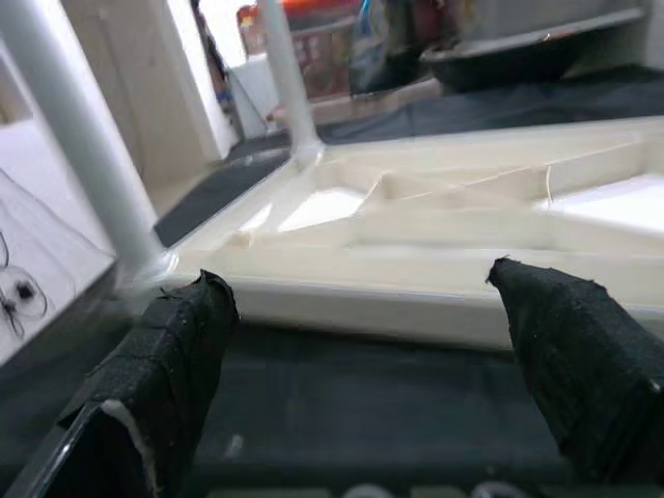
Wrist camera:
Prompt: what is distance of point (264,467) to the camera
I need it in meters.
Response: Estimated at 0.212 m.

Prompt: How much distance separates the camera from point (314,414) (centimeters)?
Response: About 22.9 cm from the camera.

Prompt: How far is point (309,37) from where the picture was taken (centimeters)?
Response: Around 102.6 cm.

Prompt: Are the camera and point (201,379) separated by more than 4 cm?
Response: yes

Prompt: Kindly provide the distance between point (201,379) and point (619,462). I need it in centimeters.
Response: Just about 7.2 cm.

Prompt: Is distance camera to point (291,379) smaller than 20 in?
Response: yes

